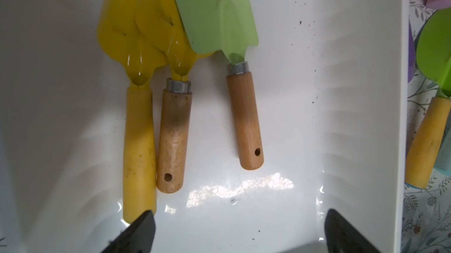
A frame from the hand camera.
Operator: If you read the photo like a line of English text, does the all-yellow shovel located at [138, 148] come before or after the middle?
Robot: before
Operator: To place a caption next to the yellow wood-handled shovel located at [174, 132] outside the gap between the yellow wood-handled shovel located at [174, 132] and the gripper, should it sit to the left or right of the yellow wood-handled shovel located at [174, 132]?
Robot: left
